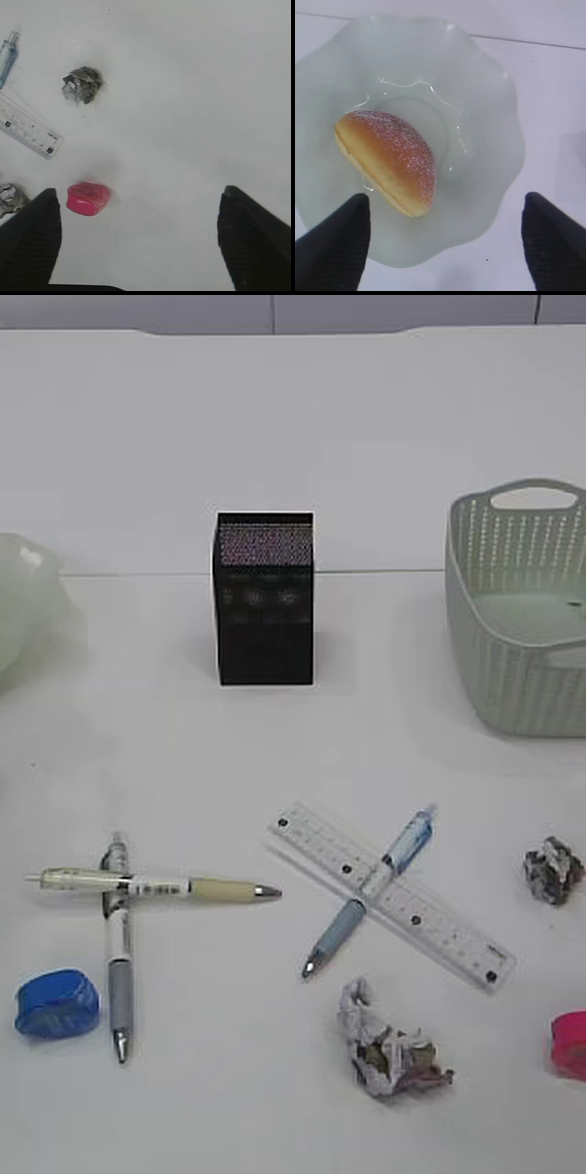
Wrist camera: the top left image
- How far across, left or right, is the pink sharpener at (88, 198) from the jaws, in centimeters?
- 4.4 cm to the left, roughly.
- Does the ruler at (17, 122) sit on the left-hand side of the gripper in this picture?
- yes
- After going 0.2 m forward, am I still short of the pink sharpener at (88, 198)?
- no
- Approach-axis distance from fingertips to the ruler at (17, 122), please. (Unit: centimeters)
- Something like 19.5 cm.
